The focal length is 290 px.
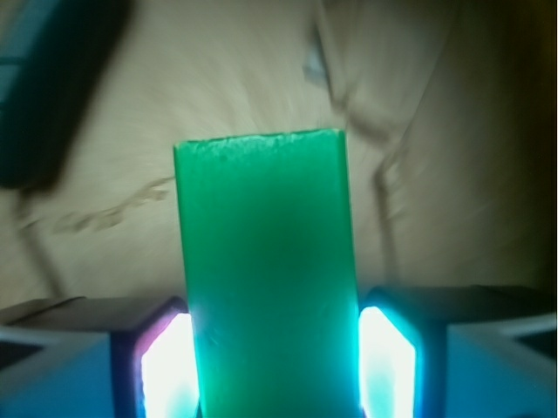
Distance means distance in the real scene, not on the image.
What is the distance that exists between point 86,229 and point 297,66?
0.083 metres

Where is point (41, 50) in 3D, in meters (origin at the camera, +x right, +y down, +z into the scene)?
(-0.060, -0.044, 0.070)

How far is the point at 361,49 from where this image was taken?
0.293ft

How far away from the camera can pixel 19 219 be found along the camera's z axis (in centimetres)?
8.5

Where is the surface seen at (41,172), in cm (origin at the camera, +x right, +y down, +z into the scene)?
(-6.8, -1.2, 8.3)

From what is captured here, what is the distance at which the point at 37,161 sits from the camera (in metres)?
0.081

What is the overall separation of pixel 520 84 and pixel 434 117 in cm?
3.8

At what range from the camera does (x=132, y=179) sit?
0.088 meters

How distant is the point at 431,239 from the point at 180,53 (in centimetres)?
10.0

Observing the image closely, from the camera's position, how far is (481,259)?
0.310ft

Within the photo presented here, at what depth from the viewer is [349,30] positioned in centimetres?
8.9

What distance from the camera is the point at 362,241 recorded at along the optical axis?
0.093m

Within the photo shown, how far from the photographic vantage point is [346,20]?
8.8cm

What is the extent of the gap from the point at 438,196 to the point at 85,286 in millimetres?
117

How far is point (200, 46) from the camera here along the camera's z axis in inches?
3.43

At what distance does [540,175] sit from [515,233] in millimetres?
23

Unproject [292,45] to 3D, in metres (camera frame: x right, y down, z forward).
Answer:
(0.009, -0.053, 0.089)

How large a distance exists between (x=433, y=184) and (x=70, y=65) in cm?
11.8
